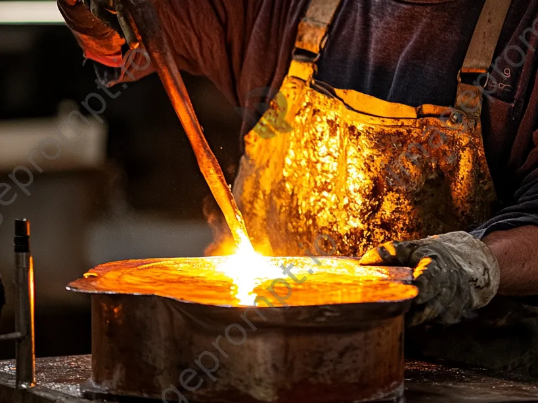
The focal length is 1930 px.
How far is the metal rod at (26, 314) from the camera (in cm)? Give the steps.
Opposite edges: (23, 219), (26, 388)
True span ≈ 33.5 cm
Span in pixels = √((26 - 23)² + (388 - 219)²) = 169 px
Distance from the camera = focal length × true span / span in pixels = 1930 × 33.5 / 169 = 382.6 cm
